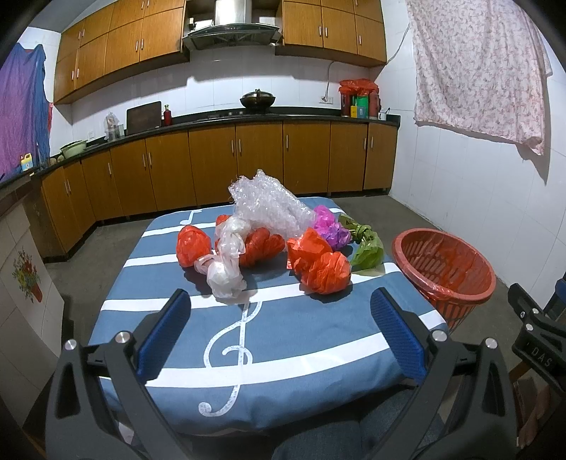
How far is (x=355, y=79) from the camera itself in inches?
75.89

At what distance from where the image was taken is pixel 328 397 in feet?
0.595

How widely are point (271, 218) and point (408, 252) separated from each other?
1.270 ft

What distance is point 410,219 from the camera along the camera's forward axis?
5.358 feet

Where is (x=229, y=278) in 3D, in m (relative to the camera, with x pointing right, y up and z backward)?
(-0.074, -0.067, -0.297)

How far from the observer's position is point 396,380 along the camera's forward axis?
0.193 meters

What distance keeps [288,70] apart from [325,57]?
0.430 m

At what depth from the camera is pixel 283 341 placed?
24.9 centimetres

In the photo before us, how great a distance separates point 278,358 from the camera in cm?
22.7

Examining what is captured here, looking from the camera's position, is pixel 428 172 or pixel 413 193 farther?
pixel 413 193

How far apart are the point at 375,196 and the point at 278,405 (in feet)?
7.202

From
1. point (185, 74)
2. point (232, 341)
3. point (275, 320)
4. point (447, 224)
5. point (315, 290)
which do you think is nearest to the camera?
point (232, 341)

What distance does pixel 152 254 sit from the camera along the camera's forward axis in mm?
416

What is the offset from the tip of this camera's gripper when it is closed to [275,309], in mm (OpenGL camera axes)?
(-9, -78, -168)

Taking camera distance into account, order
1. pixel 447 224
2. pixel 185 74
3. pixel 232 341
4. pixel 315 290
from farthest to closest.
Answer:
1. pixel 185 74
2. pixel 447 224
3. pixel 315 290
4. pixel 232 341

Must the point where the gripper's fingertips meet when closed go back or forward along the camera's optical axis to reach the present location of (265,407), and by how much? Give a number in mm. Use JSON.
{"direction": "forward", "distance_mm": 42}

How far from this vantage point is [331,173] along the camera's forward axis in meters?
1.869

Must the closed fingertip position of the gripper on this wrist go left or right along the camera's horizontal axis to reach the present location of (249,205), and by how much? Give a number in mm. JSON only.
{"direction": "left", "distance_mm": 50}

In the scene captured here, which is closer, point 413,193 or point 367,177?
point 413,193

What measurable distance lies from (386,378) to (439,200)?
175.3cm

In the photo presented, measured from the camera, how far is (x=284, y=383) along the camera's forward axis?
0.647ft

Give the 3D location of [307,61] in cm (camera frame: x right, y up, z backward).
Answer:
(27.0, 179.1, -177.1)

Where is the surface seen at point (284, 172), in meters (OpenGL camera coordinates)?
(0.018, 0.492, -1.787)

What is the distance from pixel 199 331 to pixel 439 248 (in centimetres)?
60.4

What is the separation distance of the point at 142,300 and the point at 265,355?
0.229 meters

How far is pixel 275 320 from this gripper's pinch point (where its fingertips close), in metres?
0.174
